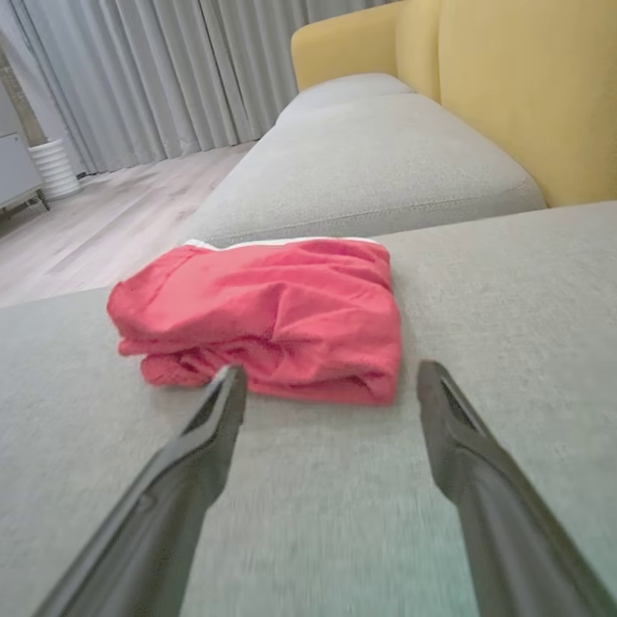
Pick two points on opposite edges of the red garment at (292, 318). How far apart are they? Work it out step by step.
True size ≈ 14.5 cm
Edges: (107, 308), (400, 324)
Size in the image = √((400 − 107)² + (324 − 308)²) = 293 px
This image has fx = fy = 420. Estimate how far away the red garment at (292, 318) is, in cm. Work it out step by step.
Depth = focal length × true size / size in the image = 420 × 14.5 / 293 = 20.8 cm
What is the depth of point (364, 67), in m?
2.46
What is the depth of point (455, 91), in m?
1.14
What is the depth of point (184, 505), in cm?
7.3
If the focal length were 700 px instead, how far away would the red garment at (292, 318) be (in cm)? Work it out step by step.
Depth = focal length × true size / size in the image = 700 × 14.5 / 293 = 34.6 cm
